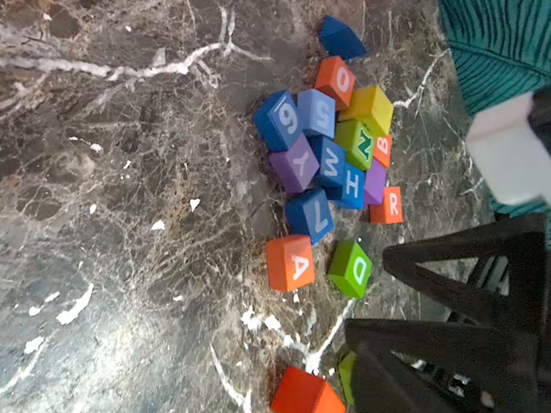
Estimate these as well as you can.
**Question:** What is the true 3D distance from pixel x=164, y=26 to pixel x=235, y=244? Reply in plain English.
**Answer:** The segment joining pixel x=164, y=26 and pixel x=235, y=244 has a length of 0.134m.

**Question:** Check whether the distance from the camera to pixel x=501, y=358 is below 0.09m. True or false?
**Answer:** false

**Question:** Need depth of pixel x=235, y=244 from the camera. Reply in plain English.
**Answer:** The camera is separated from pixel x=235, y=244 by 0.254m.

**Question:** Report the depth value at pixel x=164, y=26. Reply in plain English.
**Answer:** From the lens, pixel x=164, y=26 is about 0.209m away.

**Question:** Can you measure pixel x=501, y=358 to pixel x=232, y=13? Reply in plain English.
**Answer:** The Euclidean distance from pixel x=501, y=358 to pixel x=232, y=13 measures 0.215m.

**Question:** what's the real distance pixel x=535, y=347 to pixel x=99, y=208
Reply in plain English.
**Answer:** distance from pixel x=535, y=347 to pixel x=99, y=208 is roughly 0.173m

